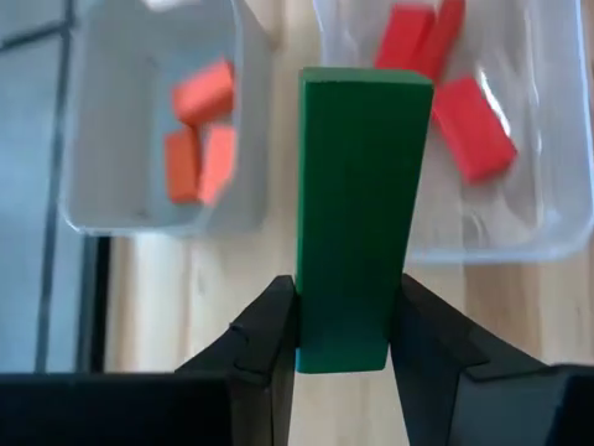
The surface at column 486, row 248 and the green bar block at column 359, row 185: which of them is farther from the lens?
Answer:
the surface at column 486, row 248
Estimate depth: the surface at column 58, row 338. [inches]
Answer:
64.6 in
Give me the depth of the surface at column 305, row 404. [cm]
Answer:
29.8 cm
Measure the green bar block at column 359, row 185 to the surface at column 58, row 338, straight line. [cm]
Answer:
190.6 cm
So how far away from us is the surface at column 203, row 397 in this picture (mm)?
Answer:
38 mm
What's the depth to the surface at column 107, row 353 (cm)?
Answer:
38.2 cm
